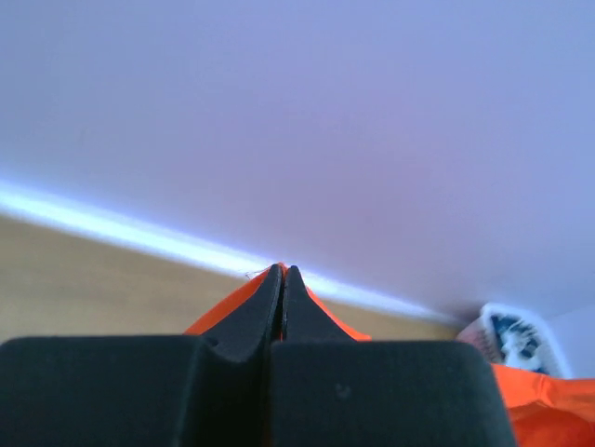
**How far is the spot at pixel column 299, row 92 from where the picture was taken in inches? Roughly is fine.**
13

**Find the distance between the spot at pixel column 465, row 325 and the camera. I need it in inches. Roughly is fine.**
32

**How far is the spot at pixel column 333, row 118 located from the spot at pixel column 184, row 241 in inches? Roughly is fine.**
11

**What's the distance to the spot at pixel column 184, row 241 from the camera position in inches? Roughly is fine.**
21

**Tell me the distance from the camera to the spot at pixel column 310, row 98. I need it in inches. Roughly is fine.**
13

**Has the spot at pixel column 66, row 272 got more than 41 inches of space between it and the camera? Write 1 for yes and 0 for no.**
0

